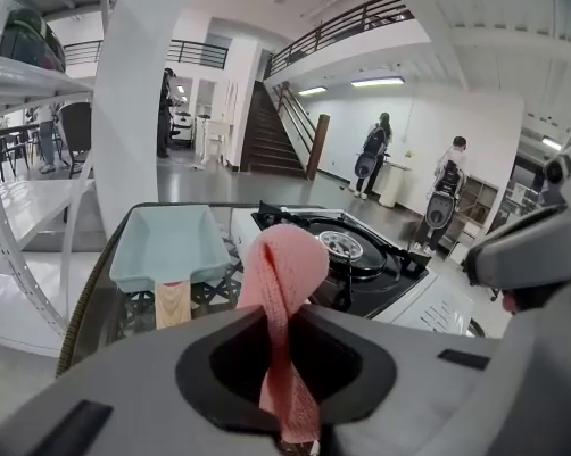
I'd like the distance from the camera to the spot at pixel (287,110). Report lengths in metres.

3.918 m

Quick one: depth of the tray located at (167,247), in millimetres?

286 mm

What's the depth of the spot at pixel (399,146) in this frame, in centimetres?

271.9 cm

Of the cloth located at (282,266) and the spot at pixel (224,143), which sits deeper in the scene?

the spot at pixel (224,143)

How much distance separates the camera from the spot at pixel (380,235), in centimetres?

31.5 cm

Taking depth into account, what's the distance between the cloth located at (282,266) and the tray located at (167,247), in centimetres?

29.5 cm

